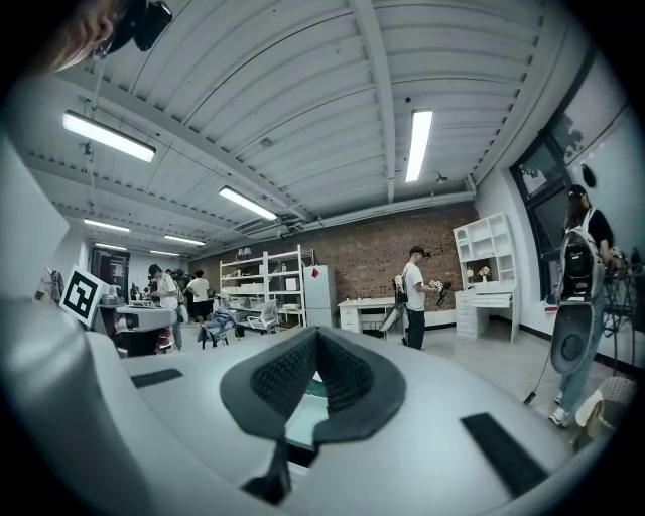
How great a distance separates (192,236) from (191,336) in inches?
127.38

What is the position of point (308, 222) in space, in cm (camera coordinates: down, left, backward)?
(-78.6, 26.4, -382.6)

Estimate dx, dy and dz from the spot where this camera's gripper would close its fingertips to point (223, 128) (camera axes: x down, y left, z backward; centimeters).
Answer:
(-150.3, 110.8, -119.7)

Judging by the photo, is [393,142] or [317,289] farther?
[317,289]

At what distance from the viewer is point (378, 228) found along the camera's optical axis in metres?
3.308

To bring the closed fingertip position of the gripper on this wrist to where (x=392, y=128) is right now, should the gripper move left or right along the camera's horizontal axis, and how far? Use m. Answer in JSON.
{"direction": "right", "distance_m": 0.810}

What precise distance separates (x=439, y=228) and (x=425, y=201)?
692mm

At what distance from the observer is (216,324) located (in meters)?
1.872

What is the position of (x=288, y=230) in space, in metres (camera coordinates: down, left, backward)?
(-0.606, 0.809, -3.977)

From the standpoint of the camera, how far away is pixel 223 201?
2.807m

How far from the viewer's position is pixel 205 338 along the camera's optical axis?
180.4cm

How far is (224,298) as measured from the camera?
4075 millimetres

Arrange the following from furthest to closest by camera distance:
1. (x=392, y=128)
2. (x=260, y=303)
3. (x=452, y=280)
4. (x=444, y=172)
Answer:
(x=260, y=303) → (x=452, y=280) → (x=444, y=172) → (x=392, y=128)

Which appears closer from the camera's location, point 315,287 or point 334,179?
point 334,179

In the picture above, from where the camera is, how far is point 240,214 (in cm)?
347.7

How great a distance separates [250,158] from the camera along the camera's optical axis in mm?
1867

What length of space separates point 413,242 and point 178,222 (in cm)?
592.3

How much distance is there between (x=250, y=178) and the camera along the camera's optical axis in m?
2.066

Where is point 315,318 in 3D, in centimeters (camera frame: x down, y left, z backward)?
(134.4, 6.8, -296.9)

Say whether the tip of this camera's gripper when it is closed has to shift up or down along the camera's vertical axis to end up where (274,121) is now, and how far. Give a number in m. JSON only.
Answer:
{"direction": "up", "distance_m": 1.535}

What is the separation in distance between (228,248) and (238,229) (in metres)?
1.659

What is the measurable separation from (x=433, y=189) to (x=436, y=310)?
8.657 feet

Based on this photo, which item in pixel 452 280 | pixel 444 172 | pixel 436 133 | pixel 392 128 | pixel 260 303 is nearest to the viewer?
pixel 392 128

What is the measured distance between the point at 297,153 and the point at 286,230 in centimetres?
229.6

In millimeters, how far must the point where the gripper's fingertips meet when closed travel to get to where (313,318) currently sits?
3159

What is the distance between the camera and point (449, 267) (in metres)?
2.586

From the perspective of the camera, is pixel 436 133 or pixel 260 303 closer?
pixel 436 133
